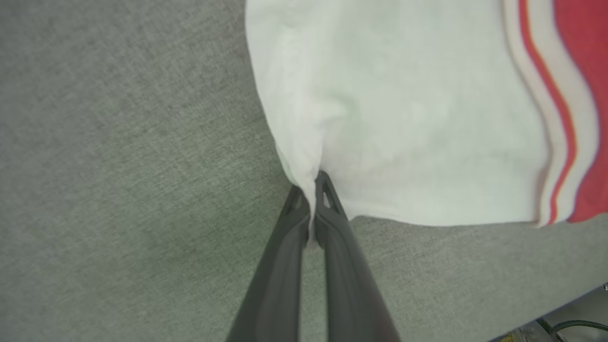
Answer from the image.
### How far is point (394,187) located from the white sleeve at (404,118)?
1) 3 cm
2) 5 cm
1)

### How far away from the viewer does point (442,166) sit?
1) 10 cm
2) 14 cm
1)

### How far is the white sleeve at (404,118) from me, looking through this camera?
1) 9 cm
2) 14 cm
1)

### At what distance from the camera does point (142,157) appear?
1) 9 cm
2) 12 cm
1)

### Hey, which is nearer the camera, point (52,263) or point (461,49)?
1) point (461,49)
2) point (52,263)
1)

